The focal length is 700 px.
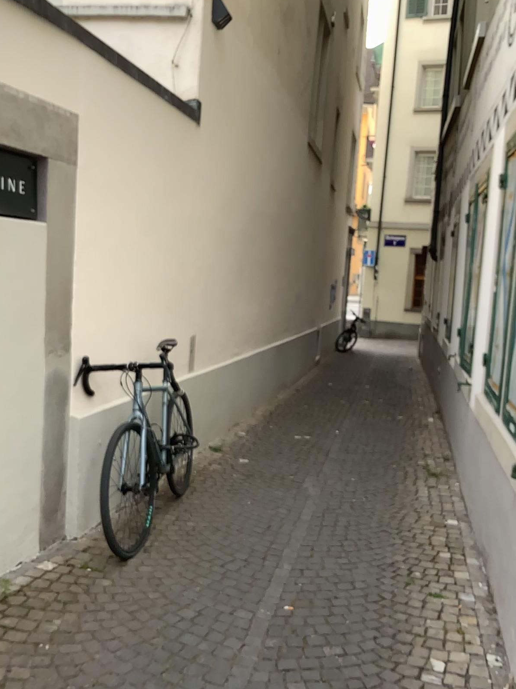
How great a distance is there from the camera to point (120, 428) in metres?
3.92

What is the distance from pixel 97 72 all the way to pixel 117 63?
246 mm

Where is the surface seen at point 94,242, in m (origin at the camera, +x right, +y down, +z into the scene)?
(-0.85, -0.53, 3.68)

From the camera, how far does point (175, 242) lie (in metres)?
4.78

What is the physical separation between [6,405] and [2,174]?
0.99 m

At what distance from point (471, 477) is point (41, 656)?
9.13ft

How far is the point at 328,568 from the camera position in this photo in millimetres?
3596

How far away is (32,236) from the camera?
10.4ft

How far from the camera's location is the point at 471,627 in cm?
293

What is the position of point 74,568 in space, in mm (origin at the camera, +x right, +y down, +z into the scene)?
(-859, 1049, 3274)

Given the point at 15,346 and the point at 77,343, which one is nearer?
the point at 15,346

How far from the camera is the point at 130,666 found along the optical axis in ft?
8.39

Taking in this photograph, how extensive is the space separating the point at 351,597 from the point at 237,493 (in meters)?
1.61

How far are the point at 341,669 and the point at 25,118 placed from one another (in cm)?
261

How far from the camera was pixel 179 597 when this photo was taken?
3138 mm

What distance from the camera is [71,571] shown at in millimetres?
3235

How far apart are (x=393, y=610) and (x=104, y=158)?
269 centimetres

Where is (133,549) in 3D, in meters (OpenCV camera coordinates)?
(-0.64, 1.05, 3.58)

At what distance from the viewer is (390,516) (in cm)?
441

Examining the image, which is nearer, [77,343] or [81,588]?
[81,588]
